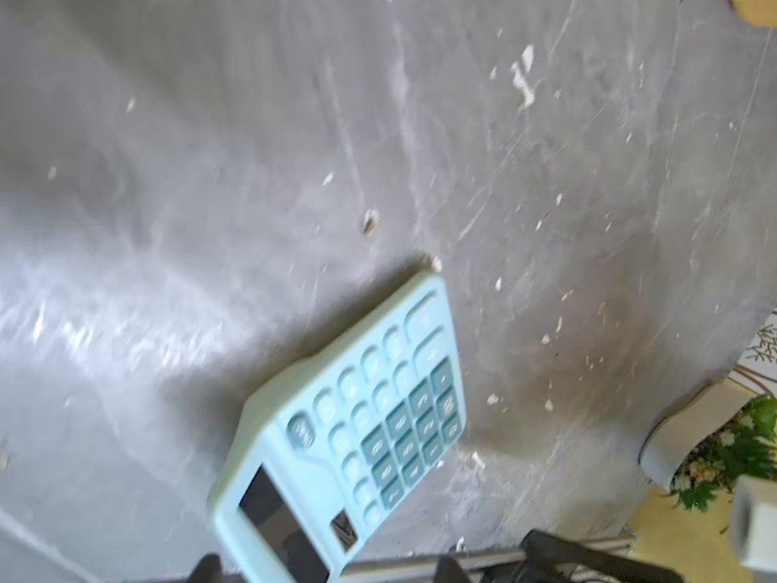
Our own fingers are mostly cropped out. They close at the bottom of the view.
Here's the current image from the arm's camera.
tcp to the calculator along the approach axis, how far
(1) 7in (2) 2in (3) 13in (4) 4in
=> 4
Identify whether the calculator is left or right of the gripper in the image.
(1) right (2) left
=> 1
